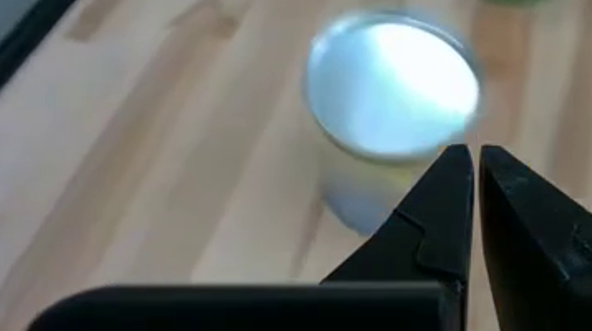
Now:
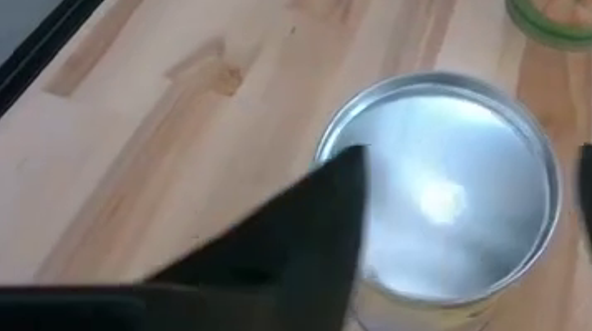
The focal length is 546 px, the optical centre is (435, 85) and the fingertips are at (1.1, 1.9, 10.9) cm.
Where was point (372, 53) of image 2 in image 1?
[348, 5]
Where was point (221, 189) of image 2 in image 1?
[222, 112]
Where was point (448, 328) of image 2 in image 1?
[398, 188]
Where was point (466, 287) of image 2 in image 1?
[415, 144]
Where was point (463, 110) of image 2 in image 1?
[419, 34]
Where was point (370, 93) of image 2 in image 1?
[349, 20]
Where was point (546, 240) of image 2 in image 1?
[474, 121]
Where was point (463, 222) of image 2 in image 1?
[416, 108]
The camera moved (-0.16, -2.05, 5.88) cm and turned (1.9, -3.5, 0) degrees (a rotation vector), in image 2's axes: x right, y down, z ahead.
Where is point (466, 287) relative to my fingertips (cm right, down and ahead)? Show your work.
Same point in image 1: (415, 144)
Lens distortion: small
With the camera's turn undone = (415, 144) rotated by (-1.9, 3.5, 0) degrees = (448, 162)
Shift in y = 162 - 287 = -125 px
Pixels from centre = 162 - 85 = 77 px
Depth = (focal length × move down - pixels from centre × move ahead) / shift = (546 × (-2.05) - 77 × 5.88) / (-125) = (-1119.3 - 452.76) / (-125) = -1572.06 / (-125) = 12.6 cm
Right of the camera = (x - centre x) × depth / focal length = (466 - 435) × 12.6 / 546 = 0.7 cm
Down from the camera = (y - centre y) × depth / focal length = (287 - 85) × 12.6 / 546 = 4.7 cm
From the fingertips = (right, down, depth) - fingertips = (0.7, 4.7, 12.6) - (1.1, 1.9, 10.9) = (-0.4, 2.8, 1.7) cm
Would closing now pinch that exact spot? no
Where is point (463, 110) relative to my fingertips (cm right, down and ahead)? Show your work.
Same point in image 1: (419, 34)
Lens distortion: small
With the camera's turn undone = (419, 34) rotated by (-1.9, 3.5, 0) degrees = (452, 52)
Shift in y = 52 - 110 = -58 px
Pixels from centre = 52 - 85 = -33 px
Depth = (focal length × move down - pixels from centre × move ahead) / shift = (546 × (-2.05) - (-33) × 5.88) / (-58) = (-1119.3 - (-194.04)) / (-58) = -925.26 / (-58) = 16.0 cm
Right of the camera = (x - centre x) × depth / focal length = (463 - 435) × 16.0 / 546 = 0.8 cm
Down from the camera = (y - centre y) × depth / focal length = (110 - 85) × 16.0 / 546 = 0.7 cm
From the fingertips = (right, down, depth) - fingertips = (0.8, 0.7, 16.0) - (1.1, 1.9, 10.9) = (-0.3, -1.2, 5.1) cm
Would closing now pinch that exact spot? no
